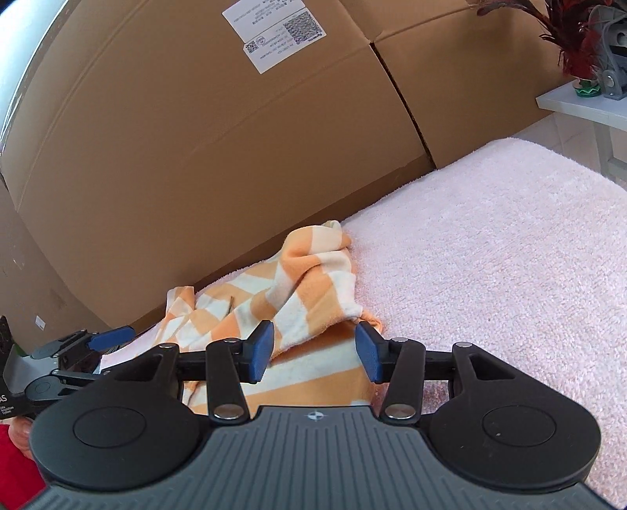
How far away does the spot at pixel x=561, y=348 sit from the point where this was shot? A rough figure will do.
3 in

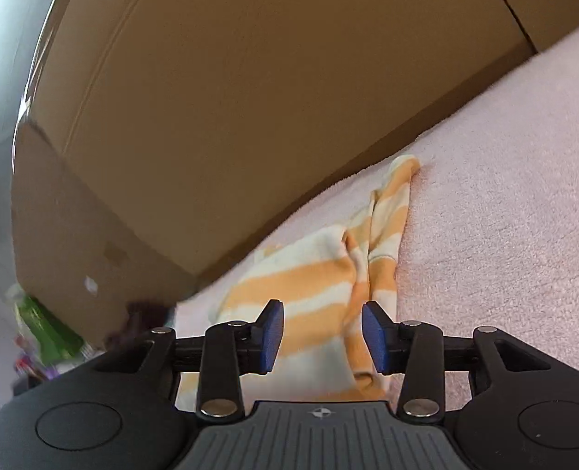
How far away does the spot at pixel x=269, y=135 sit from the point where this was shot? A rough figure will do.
17 in

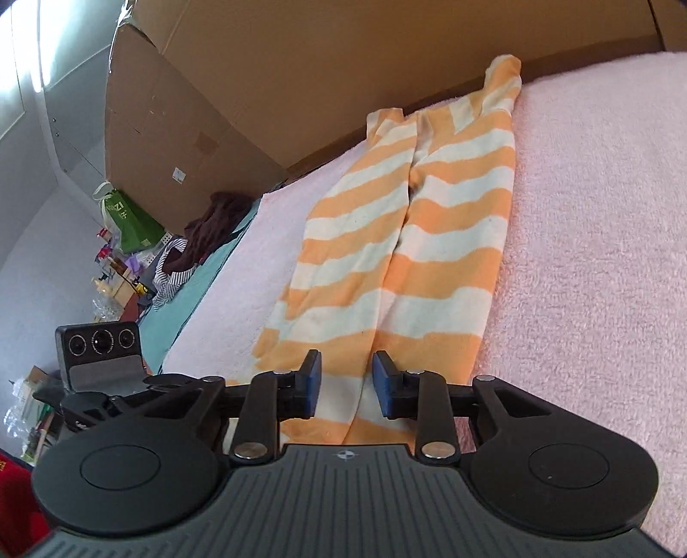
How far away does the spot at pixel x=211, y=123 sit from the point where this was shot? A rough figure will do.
23 in

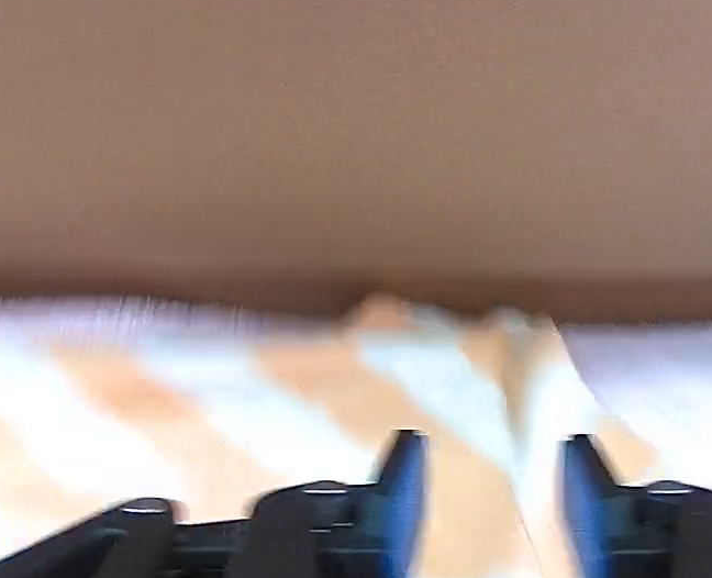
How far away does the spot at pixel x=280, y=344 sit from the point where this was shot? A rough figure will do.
13 in

